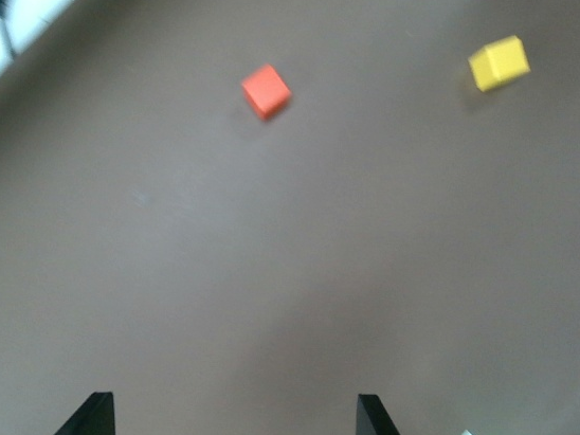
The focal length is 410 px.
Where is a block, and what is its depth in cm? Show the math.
Location: (266, 91)
Endpoints: (252, 73), (279, 110)
Span in pixels = sqrt((279 - 252)^2 + (110 - 73)^2) = 46 px
Physical span ≈ 6.4 cm
Distance = focal length * physical span / span in pixels = 410 * 6.4 / 46 = 57.0 cm
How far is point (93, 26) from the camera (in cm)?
61.5
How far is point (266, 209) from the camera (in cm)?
63.6
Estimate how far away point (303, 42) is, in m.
0.624
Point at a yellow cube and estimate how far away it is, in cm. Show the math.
Location: (501, 61)
Endpoints: (492, 44), (506, 82)
Span in pixels = sqrt((506 - 492)^2 + (82 - 44)^2) = 40 px
Physical span ≈ 5.9 cm
Distance = focal length * physical span / span in pixels = 410 * 5.9 / 40 = 60.5 cm
